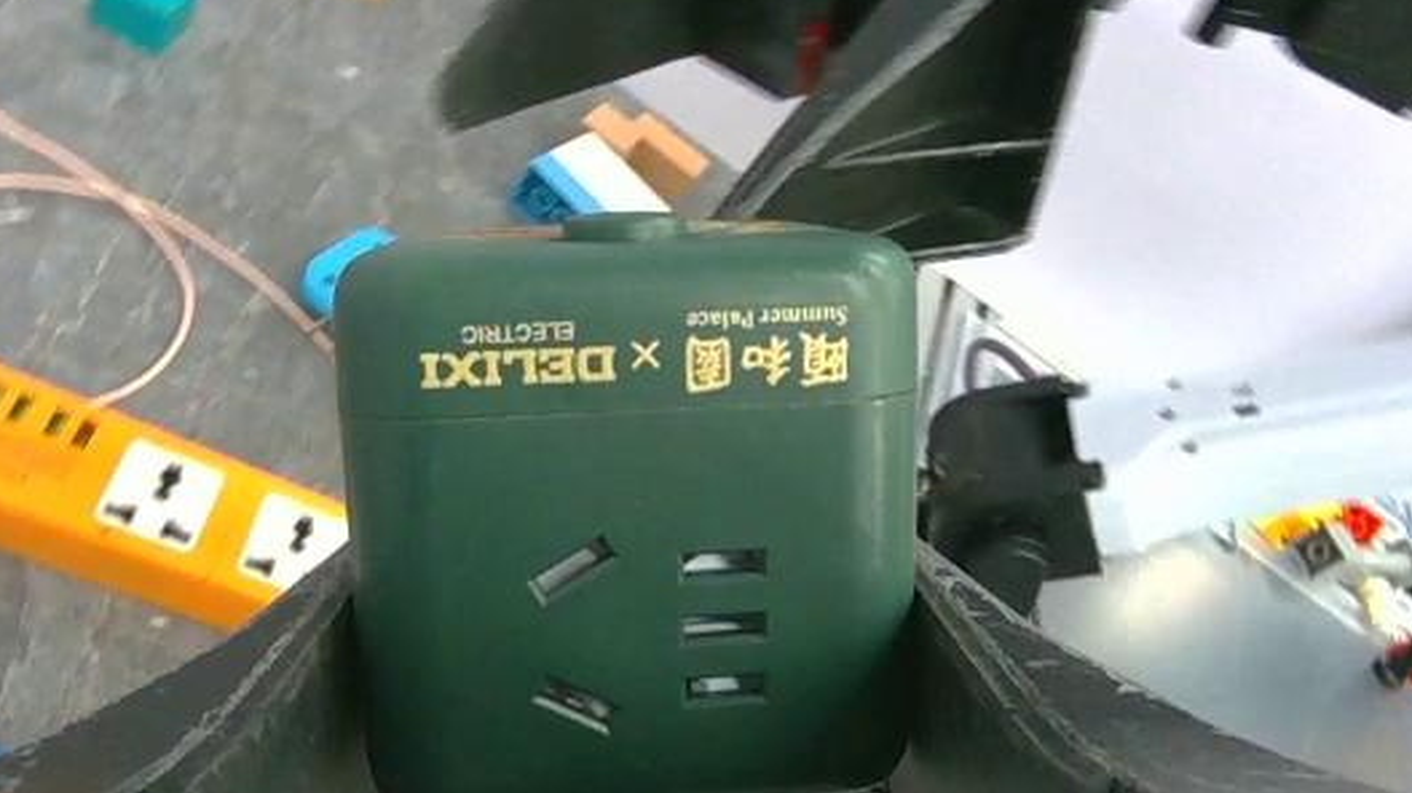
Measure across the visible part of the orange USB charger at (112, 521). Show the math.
Actual size ≈ 5.7 cm
Edge pixels: (89, 580), (151, 426)
Apparent size = √((151 - 89)² + (580 - 426)²) = 166 px
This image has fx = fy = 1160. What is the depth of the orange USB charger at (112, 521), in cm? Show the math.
Depth = focal length · actual size / apparent size = 1160 · 5.7 / 166 = 39.8 cm
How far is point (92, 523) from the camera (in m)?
0.384
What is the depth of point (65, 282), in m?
0.463
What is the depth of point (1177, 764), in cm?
7.6
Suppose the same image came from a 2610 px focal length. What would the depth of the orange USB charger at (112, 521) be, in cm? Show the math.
Depth = focal length · actual size / apparent size = 2610 · 5.7 / 166 = 89.6 cm
